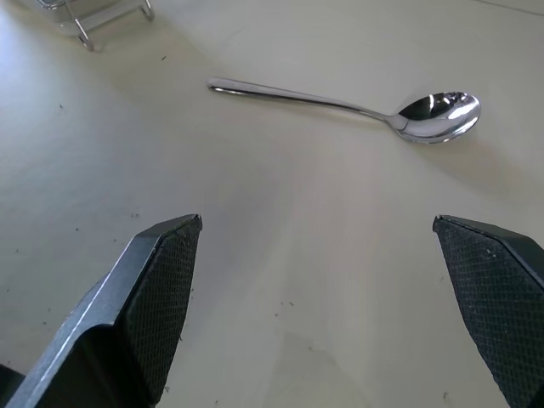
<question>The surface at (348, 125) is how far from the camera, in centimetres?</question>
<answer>Somewhere near 21.9 cm.</answer>
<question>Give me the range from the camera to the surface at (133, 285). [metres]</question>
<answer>Around 0.062 m.</answer>
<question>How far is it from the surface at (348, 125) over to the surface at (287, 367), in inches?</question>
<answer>About 5.9 in, straight-line.</answer>
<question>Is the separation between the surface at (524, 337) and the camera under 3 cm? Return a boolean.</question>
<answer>False</answer>
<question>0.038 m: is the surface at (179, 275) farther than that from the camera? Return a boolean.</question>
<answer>True</answer>
